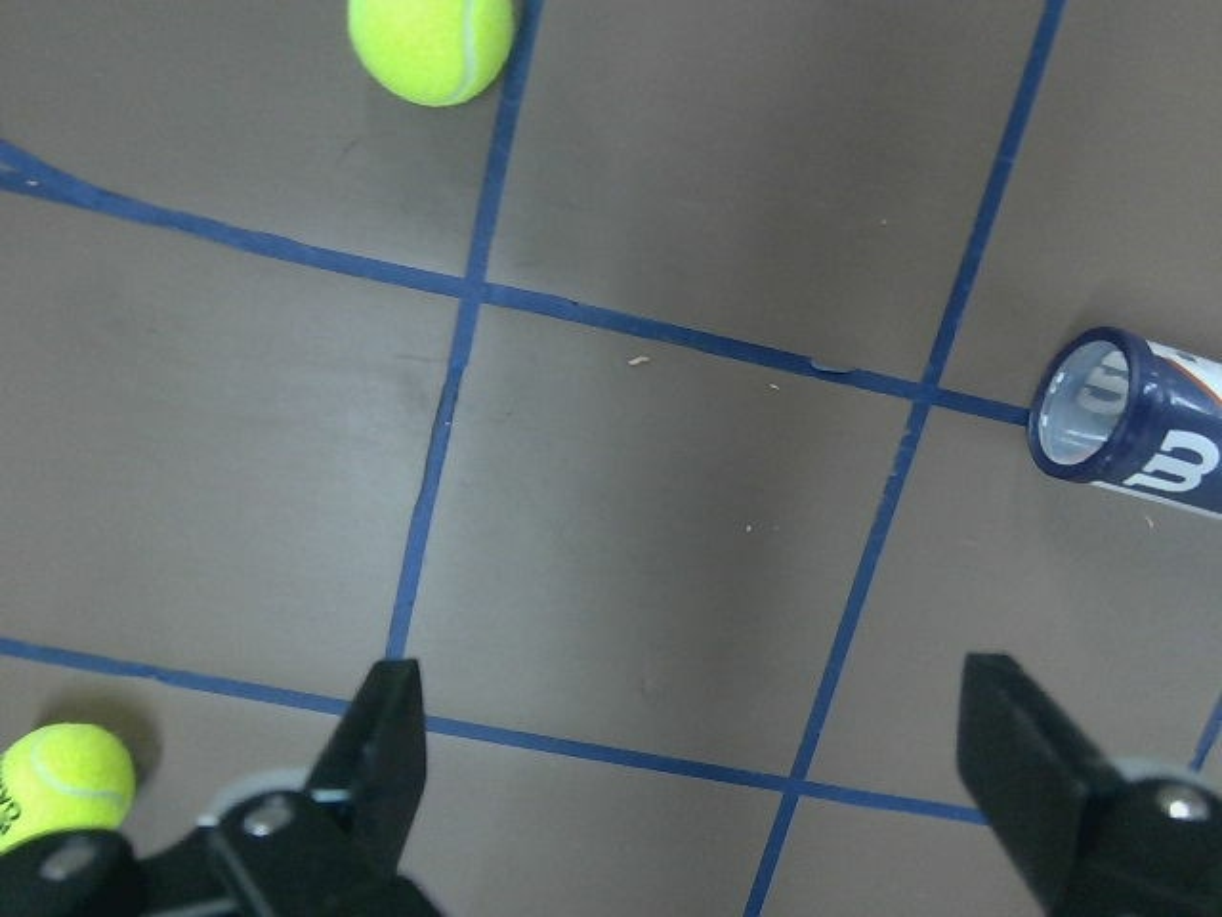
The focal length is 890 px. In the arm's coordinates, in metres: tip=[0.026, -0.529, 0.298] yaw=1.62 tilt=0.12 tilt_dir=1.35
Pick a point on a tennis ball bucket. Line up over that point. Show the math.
Tennis ball bucket: pixel (1127, 409)
Spot straight below the gripper: (595, 392)
Error right in the picture ≈ 0.234 m
Error up in the picture ≈ -0.004 m
Picture right, in the arm's axes = (cos(yaw), sin(yaw)) = (cos(1.62), sin(1.62)) = (-0.049, 0.999)
Picture up, in the arm's axes = (-sin(yaw), cos(yaw)) = (-0.999, -0.049)
Move = error right × picture right + error up × picture up = 0.234 × (-0.049, 0.999) + (-0.004) × (-0.999, -0.049) = (-0.007, 0.234) m
Goal = tip + move = (0.026, -0.529) + (-0.007, 0.234) = (0.019, -0.295) m
Length of the move = √((-0.007)² + 0.234²) = 0.234 m
Lined up already (within 0.02 m)? 0.234 ≥ 0.02, so no
